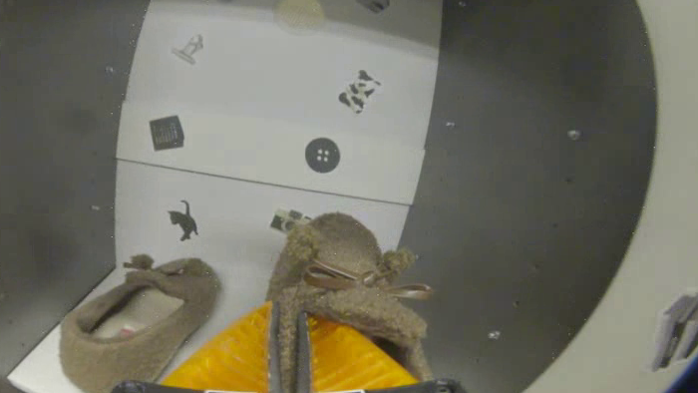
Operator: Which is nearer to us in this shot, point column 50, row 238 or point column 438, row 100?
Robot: Point column 50, row 238.
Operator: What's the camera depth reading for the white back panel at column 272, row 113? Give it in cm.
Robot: 32.9 centimetres.
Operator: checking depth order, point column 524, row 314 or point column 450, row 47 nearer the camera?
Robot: Point column 524, row 314.
